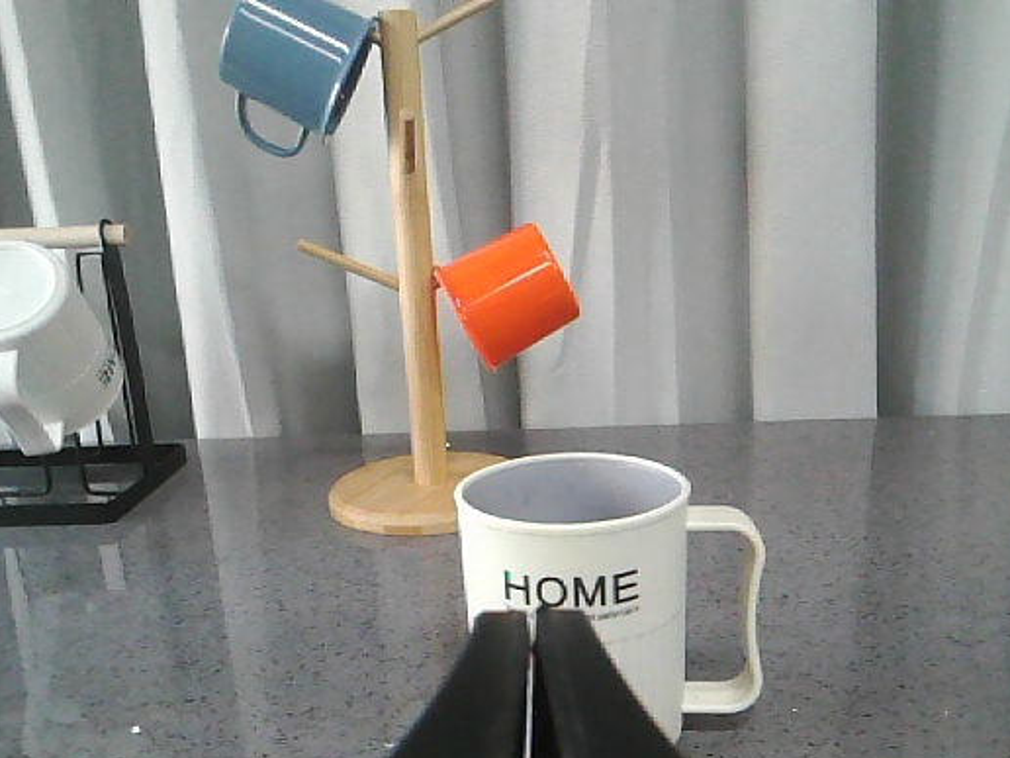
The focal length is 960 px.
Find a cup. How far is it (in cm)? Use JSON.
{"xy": [560, 529], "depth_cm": 30.0}
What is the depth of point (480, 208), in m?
0.75
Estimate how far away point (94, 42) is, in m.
0.74
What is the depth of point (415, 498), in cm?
59.3
